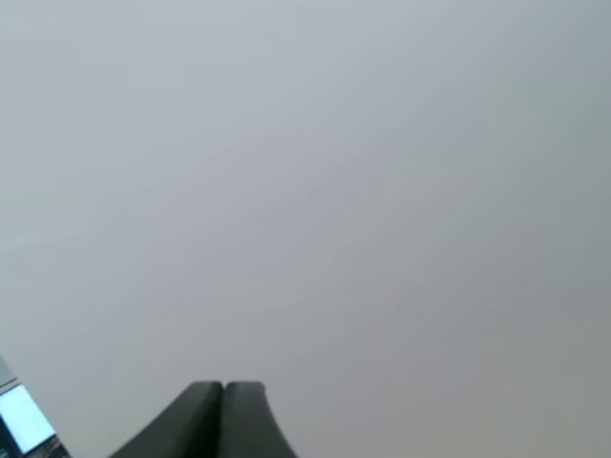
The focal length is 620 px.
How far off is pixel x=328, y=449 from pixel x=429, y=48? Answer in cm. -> Roughly 35.6 cm
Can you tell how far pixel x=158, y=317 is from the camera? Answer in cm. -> Roughly 56.8 cm
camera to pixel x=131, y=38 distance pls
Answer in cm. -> Roughly 53.8 cm
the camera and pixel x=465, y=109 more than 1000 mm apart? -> No
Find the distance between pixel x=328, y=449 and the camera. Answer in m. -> Roughly 0.551 m
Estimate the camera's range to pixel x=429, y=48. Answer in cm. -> Roughly 48.1 cm
